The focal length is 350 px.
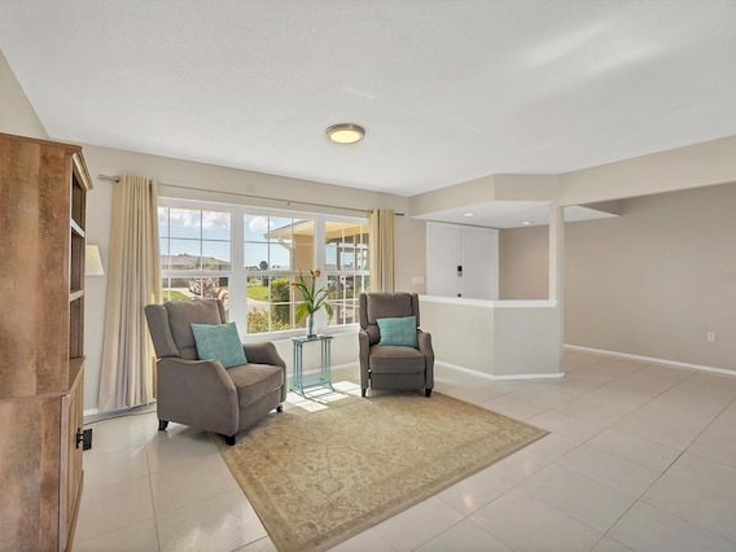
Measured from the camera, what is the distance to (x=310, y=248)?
4.52 m

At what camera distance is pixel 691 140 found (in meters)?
3.27

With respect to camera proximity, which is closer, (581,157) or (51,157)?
(51,157)

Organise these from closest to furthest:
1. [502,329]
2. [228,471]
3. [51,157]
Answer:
1. [51,157]
2. [228,471]
3. [502,329]

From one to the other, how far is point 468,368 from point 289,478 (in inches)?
116

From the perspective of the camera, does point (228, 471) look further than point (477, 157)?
No

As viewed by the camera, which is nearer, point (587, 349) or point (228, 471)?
point (228, 471)

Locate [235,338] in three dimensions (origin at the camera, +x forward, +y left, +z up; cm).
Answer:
(309, 119, -56)

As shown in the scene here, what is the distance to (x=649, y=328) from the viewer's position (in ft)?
17.1

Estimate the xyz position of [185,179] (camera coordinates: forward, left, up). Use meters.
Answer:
(3.51, 1.86, 0.98)

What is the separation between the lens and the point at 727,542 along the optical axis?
1.74 metres

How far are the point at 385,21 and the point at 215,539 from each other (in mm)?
2564

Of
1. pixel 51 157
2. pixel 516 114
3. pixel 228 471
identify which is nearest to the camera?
pixel 51 157

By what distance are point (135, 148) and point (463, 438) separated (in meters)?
3.76

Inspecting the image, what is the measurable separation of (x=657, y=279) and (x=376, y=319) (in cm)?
409

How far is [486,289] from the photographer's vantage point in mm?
6666

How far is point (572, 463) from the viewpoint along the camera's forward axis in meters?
2.41

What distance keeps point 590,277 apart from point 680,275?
43.3 inches

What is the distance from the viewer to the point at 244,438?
2.64m

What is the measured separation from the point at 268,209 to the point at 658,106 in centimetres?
355

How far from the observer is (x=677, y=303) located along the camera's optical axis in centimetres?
501

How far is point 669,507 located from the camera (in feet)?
6.51

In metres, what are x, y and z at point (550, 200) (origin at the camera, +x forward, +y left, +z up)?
(4.35, -2.16, 0.90)
